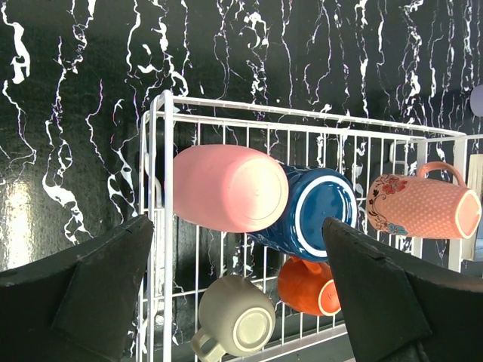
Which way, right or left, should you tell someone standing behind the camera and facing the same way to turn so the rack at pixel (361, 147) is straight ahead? right
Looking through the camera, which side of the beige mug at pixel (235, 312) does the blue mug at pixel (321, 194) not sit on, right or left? left
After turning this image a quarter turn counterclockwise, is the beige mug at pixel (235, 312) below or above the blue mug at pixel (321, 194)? below
